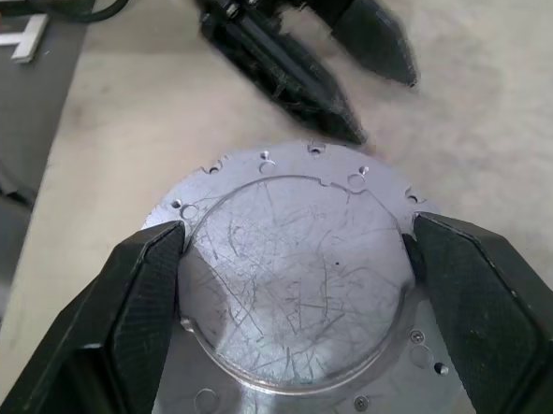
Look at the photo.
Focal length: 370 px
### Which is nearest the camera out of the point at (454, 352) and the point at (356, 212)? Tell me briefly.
the point at (454, 352)

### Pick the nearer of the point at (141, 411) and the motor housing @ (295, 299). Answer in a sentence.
The point at (141, 411) is closest.

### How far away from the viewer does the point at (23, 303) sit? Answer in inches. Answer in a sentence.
It's roughly 5.8 inches from the lens.

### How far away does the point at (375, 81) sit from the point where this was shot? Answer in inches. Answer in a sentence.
It's roughly 8.2 inches from the lens.

